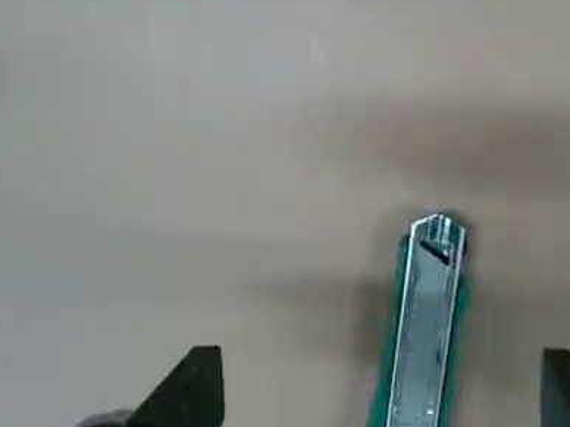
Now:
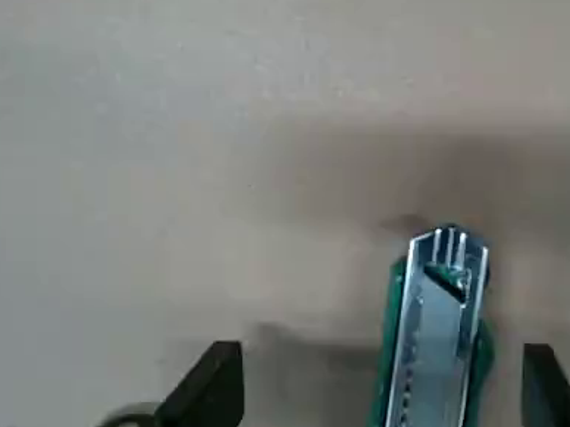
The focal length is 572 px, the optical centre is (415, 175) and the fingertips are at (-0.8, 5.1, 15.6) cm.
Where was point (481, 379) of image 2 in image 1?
[459, 316]
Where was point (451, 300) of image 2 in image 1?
[440, 263]
